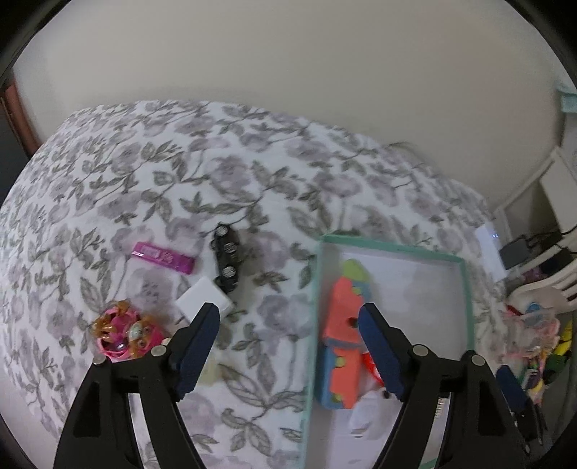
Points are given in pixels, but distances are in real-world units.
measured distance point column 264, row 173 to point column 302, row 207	7.4 centimeters
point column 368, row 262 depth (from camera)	25.3 centimeters
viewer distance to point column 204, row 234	24.3 centimeters
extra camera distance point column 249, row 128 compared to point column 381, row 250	8.7 centimeters
